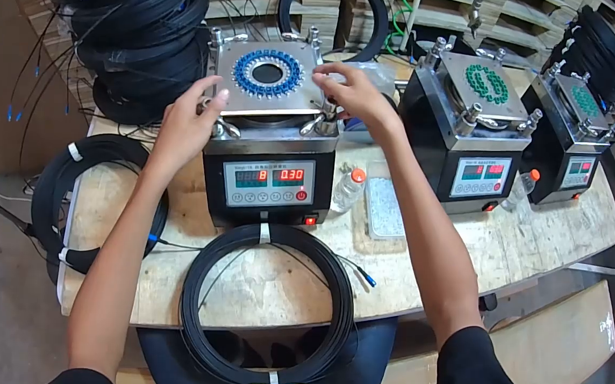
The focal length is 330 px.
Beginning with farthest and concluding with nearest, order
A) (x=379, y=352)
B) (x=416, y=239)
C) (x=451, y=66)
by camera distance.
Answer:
(x=379, y=352) → (x=451, y=66) → (x=416, y=239)

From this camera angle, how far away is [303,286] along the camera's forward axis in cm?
62.9

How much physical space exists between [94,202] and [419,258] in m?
0.664

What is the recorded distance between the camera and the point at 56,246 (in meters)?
0.541

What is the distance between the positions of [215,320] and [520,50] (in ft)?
5.076

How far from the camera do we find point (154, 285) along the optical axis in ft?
1.911

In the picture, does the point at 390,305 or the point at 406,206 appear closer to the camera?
the point at 406,206

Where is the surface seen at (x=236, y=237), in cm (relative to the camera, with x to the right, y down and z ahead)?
(-13.1, 8.7, 60.5)

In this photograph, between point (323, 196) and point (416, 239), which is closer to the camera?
point (416, 239)

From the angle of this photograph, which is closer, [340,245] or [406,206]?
[406,206]

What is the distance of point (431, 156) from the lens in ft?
2.126

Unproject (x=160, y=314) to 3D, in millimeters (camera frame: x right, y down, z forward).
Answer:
(-275, 243, 561)

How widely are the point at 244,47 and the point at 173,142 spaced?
26.7cm

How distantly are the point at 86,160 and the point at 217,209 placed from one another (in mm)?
358

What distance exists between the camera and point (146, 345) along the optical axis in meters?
0.587

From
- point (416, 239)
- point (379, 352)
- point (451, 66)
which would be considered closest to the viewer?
point (416, 239)

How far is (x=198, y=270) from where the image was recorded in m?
0.568

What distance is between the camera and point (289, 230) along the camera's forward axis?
625 millimetres

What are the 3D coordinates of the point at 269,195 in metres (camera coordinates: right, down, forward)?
(-0.066, 0.006, 0.572)

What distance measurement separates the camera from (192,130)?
1.285ft

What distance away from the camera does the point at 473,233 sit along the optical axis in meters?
0.727

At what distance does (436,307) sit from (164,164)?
380 millimetres

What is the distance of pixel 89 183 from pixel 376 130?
649 millimetres
